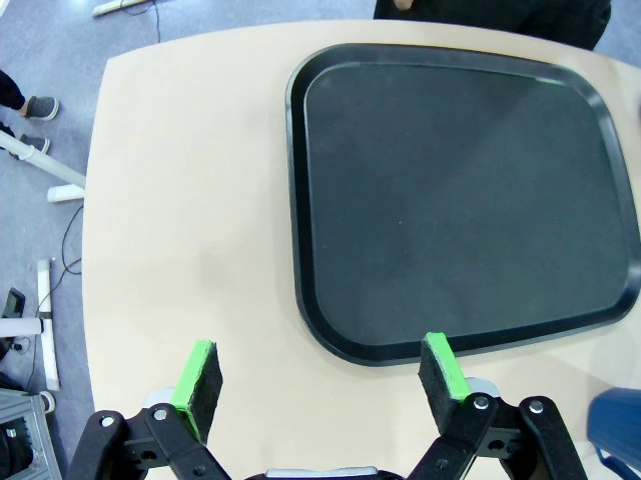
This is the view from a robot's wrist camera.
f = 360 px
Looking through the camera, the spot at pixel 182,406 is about 89 mm away.
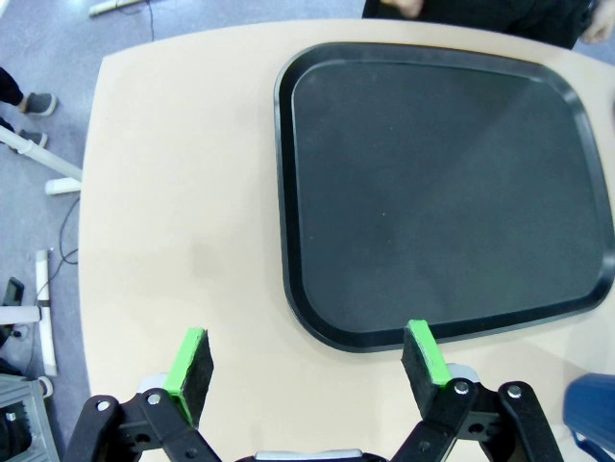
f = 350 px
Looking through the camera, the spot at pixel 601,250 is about 273 mm away.
